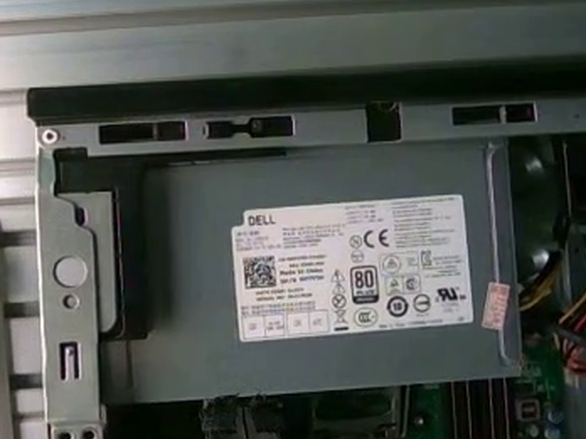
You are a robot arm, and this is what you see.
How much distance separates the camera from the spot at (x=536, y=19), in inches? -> ~15.7in.
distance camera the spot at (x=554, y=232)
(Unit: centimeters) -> ~34.4cm.
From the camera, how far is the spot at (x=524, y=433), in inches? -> ~14.8in.
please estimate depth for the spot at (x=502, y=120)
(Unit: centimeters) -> ~22.1cm.
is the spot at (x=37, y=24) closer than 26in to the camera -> Yes.
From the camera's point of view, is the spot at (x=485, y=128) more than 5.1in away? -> Yes.
